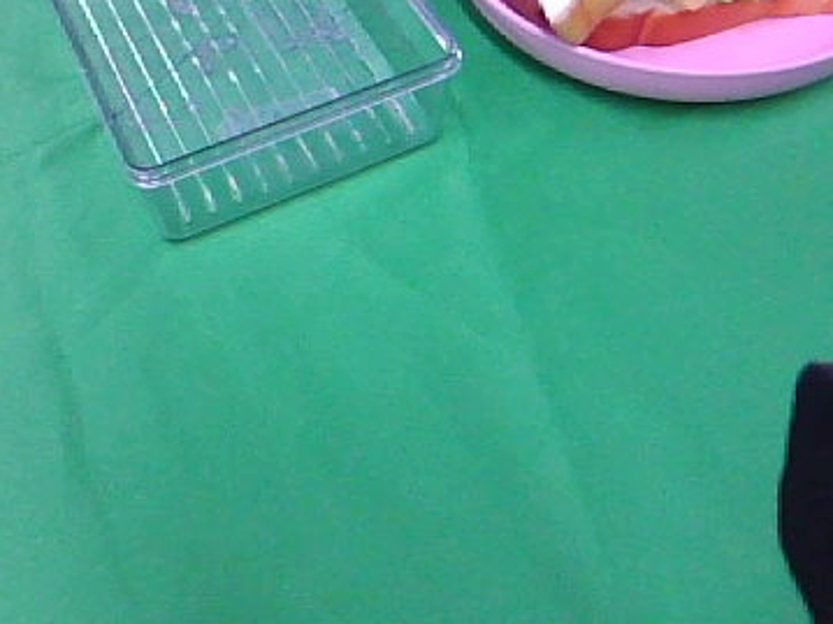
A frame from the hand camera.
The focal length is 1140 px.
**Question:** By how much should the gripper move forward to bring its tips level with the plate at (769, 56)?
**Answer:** About 36.2 cm.

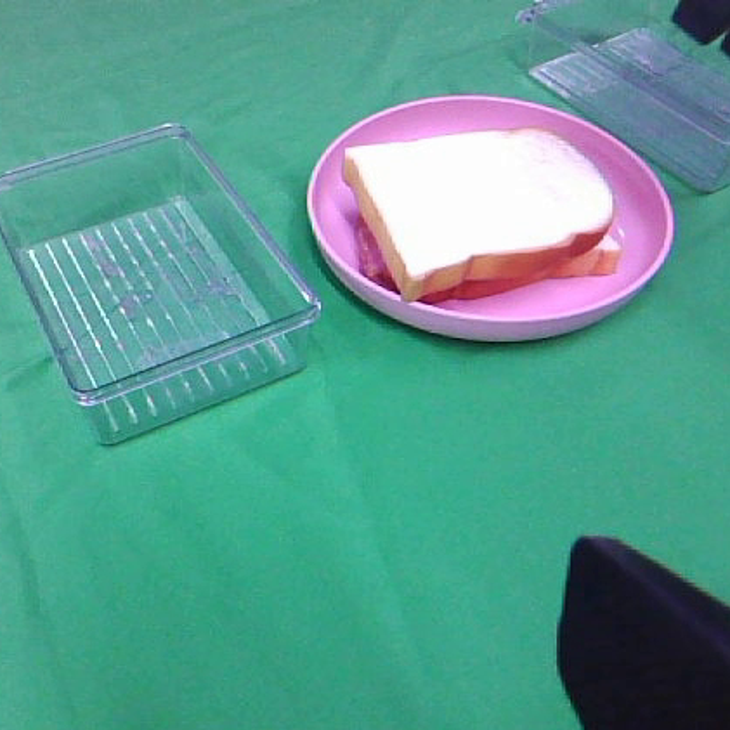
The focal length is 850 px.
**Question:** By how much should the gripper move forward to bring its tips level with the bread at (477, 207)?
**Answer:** About 39.0 cm.

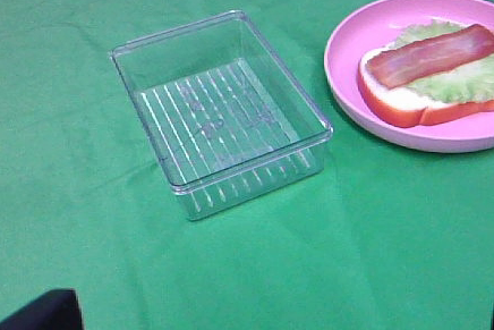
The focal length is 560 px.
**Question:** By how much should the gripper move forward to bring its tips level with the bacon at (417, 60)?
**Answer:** About 40.9 cm.

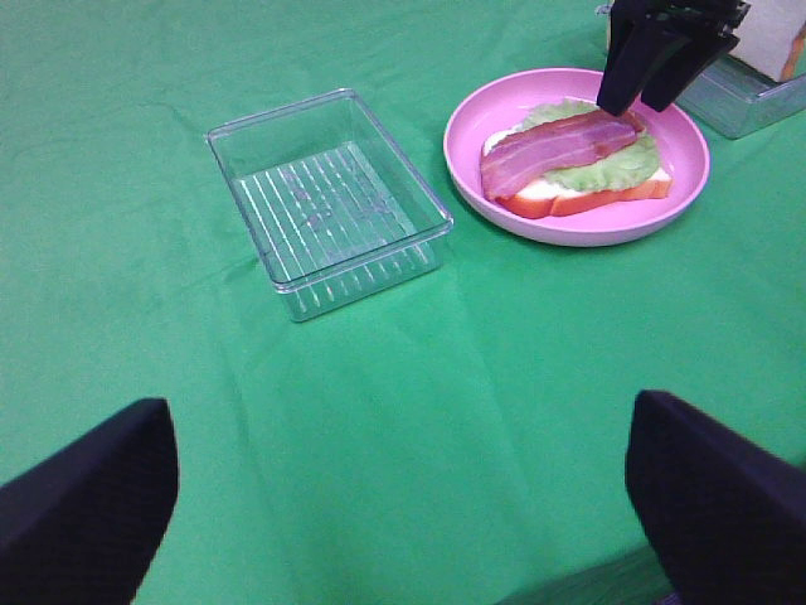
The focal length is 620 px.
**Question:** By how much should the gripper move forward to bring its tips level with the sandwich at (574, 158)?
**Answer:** About 39.5 cm.

